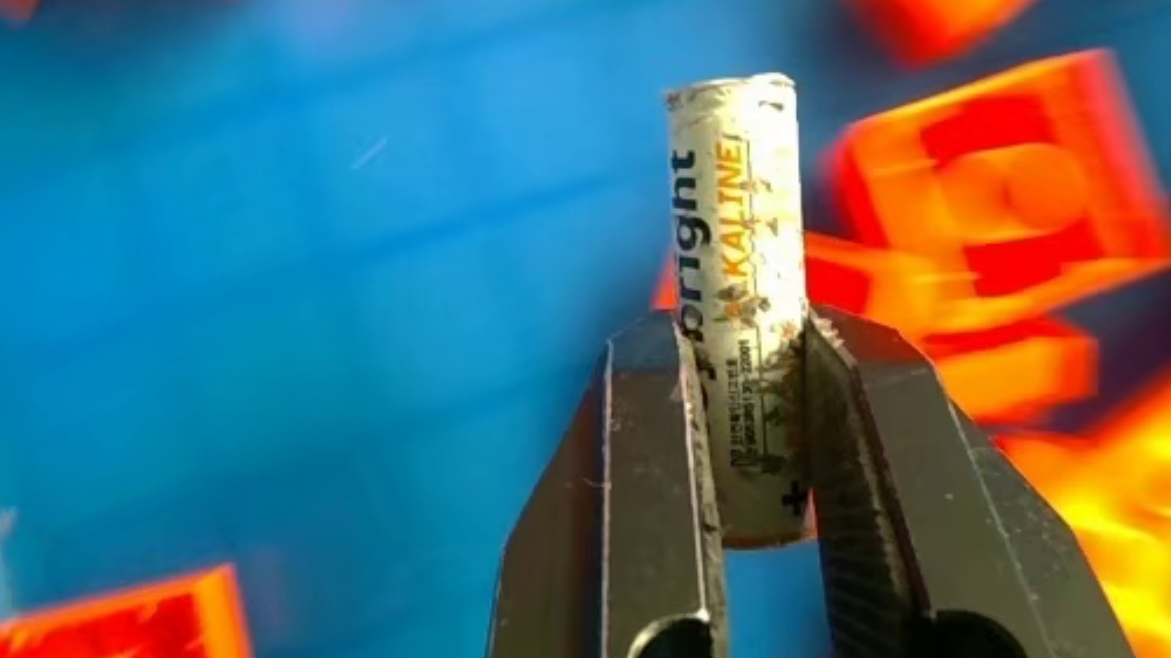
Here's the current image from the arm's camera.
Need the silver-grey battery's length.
4.7 centimetres
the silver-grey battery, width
1.3 centimetres
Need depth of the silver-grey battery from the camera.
9.3 centimetres
